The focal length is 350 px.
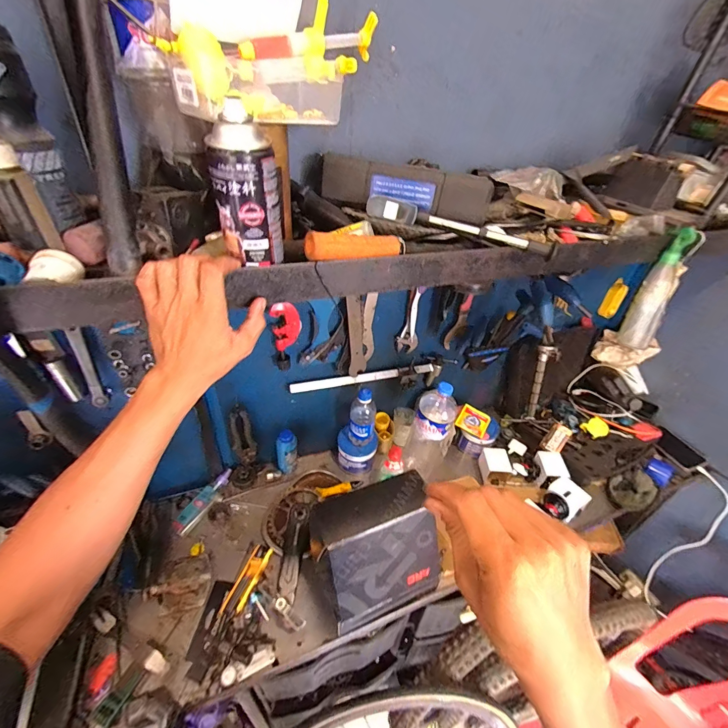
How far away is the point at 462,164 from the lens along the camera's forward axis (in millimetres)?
678

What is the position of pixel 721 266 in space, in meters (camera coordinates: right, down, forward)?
(0.905, -0.248, 0.881)

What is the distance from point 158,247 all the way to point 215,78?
0.187 meters

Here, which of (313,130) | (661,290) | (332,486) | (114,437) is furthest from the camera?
(332,486)

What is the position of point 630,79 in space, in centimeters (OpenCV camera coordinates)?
(55.7, -59.5, 72.6)

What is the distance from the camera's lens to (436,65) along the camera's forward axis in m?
0.561

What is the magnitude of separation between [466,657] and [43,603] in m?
0.858

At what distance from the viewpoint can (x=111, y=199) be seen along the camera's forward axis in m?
0.363

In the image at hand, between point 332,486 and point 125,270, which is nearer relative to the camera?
point 125,270

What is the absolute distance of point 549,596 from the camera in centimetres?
21.3

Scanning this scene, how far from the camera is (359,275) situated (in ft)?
1.472

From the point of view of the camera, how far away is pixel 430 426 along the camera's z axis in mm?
778

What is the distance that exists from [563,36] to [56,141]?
80.4cm

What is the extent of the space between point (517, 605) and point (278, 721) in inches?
34.34

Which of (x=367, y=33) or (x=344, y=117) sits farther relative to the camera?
(x=344, y=117)

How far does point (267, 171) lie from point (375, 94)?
0.340 meters

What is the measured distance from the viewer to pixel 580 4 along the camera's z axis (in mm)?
595

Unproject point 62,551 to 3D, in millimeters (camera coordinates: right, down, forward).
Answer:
(-255, 159, 294)

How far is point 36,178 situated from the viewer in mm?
359

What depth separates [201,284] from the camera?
0.347 metres

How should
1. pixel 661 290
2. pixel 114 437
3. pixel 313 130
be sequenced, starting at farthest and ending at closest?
pixel 661 290 > pixel 313 130 > pixel 114 437

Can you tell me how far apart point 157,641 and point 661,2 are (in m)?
1.476

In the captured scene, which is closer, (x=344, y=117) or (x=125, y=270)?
(x=125, y=270)
